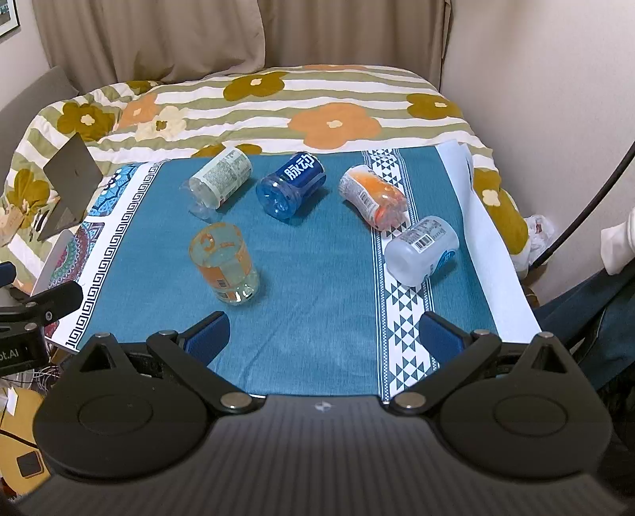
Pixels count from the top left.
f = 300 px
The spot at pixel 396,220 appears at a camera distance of 15 inches.
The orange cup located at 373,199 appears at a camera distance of 14 inches.
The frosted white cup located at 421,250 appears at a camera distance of 12 inches.
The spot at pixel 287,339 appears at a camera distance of 12 inches.
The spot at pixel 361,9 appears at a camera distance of 42 inches.
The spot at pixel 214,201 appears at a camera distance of 16 inches.
